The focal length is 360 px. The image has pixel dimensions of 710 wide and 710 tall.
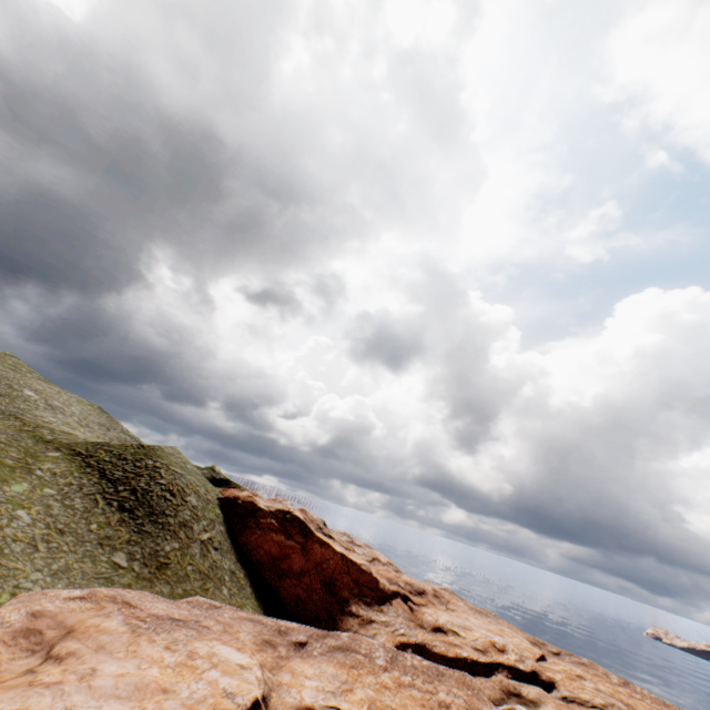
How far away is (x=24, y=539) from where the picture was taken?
24.3m

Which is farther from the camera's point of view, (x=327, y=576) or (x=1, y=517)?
(x=327, y=576)

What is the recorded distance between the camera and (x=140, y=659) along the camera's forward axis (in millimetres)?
18656

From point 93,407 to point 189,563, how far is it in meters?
55.0

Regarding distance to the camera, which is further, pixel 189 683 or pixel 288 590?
pixel 288 590

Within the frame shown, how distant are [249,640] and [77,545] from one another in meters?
14.9

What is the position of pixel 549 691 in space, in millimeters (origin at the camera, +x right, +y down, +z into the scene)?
(19641, 33966, 35812)

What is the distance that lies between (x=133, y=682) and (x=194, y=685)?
288 cm

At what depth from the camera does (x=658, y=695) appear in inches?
3004

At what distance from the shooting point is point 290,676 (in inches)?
913

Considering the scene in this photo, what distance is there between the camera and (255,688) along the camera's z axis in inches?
746

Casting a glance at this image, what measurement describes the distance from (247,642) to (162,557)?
460 inches

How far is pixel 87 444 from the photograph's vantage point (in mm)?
40281

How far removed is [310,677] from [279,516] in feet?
71.2

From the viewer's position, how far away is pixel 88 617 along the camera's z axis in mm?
20094

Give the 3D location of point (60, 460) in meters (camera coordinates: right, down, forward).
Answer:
(-29.06, 10.45, 35.03)

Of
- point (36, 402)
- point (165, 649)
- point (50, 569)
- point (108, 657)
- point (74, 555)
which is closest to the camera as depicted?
point (108, 657)

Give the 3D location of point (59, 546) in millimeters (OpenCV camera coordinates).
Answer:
(-21393, 13847, 25688)

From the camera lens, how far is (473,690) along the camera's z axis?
26.5m

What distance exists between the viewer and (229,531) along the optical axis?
40844mm

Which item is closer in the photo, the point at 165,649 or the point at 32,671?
the point at 32,671

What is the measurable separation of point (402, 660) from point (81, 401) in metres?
72.3

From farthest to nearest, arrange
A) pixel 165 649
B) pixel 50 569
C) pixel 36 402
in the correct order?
pixel 36 402 > pixel 50 569 > pixel 165 649
